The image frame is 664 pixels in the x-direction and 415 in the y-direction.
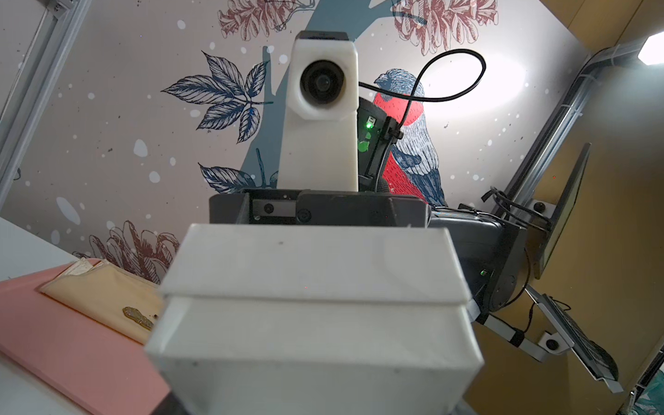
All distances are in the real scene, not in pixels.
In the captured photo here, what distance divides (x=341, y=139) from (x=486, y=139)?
2.278 feet

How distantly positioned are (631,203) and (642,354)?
0.440 meters

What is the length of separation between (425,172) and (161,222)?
0.611 metres

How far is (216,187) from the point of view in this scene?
2.209 ft

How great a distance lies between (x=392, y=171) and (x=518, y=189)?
304mm

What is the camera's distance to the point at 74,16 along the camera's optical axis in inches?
22.84

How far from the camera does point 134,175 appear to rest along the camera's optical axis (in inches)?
25.33

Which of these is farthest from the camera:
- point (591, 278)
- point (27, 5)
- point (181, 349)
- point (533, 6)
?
point (591, 278)

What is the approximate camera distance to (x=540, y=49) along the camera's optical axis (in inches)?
29.55

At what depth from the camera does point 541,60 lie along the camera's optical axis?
0.756 m

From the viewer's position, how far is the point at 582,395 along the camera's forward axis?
982mm

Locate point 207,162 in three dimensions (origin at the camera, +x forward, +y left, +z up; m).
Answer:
(0.662, 0.273, 0.092)

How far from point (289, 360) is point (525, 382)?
1143 millimetres

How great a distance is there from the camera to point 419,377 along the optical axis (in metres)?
0.066

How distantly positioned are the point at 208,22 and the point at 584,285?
115.2cm

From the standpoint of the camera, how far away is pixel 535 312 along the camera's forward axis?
78.6 cm

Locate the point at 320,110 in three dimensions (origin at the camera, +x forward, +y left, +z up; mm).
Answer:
(155, 6, 45)

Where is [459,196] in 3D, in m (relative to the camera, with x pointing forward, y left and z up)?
(0.772, -0.300, 0.023)

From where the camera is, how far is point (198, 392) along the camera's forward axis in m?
0.071

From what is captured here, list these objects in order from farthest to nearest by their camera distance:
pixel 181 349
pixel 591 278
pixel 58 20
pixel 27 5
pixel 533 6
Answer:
pixel 591 278 > pixel 533 6 > pixel 58 20 > pixel 27 5 > pixel 181 349

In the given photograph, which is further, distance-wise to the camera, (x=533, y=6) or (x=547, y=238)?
(x=533, y=6)
